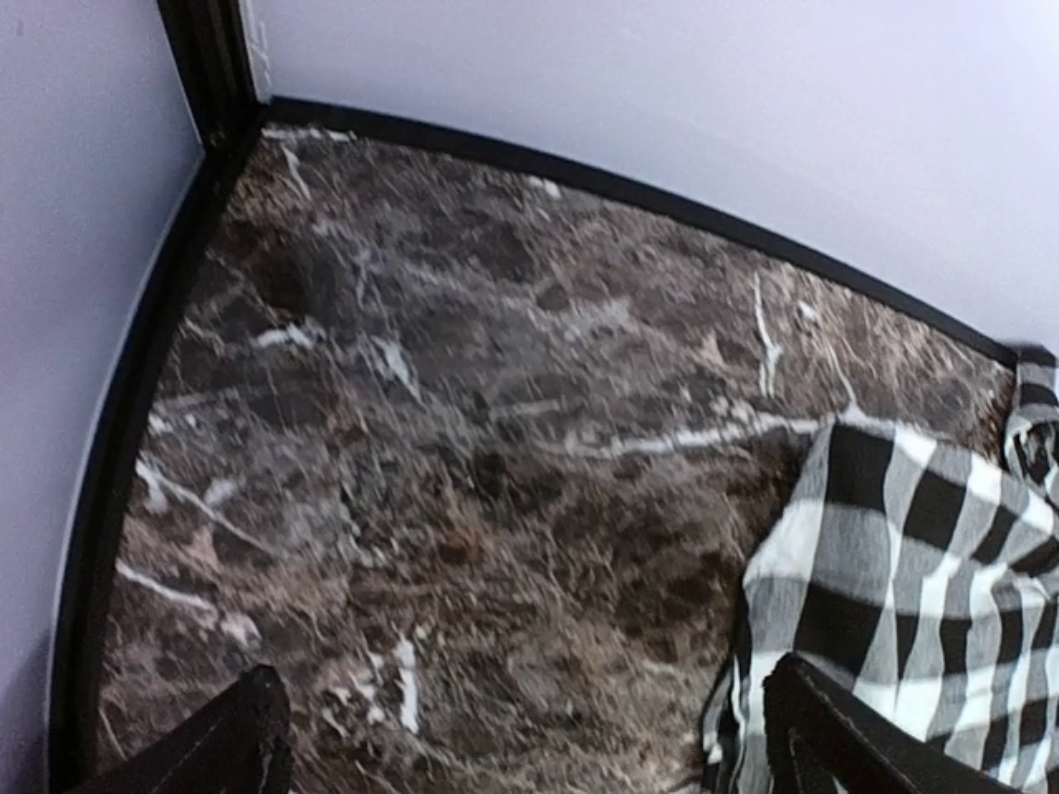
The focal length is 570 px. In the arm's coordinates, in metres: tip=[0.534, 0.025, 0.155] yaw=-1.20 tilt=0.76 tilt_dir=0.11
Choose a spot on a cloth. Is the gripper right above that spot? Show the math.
Cloth: at (905, 569)
Going straight down, the gripper lands at: (447, 632)
Offset right in the picture ≈ 0.252 m
Offset up in the picture ≈ 0.009 m
Picture right, in the arm's axes = (cos(yaw), sin(yaw)) = (cos(-1.20), sin(-1.20)) = (0.362, -0.932)
Picture up, in the arm's axes = (-sin(yaw), cos(yaw)) = (0.932, 0.362)
Move = offset right * picture right + offset up * picture up = 0.252 * (0.362, -0.932) + 0.009 * (0.932, 0.362) = (0.100, -0.232) m
Goal = tip + move = (0.534, 0.025) + (0.100, -0.232) = (0.634, -0.207) m
Distance to move = sqrt(0.100^2 + (-0.232)^2) = 0.253 m
Lined up (within 0.02 m)? 0.253 >= 0.02, so no
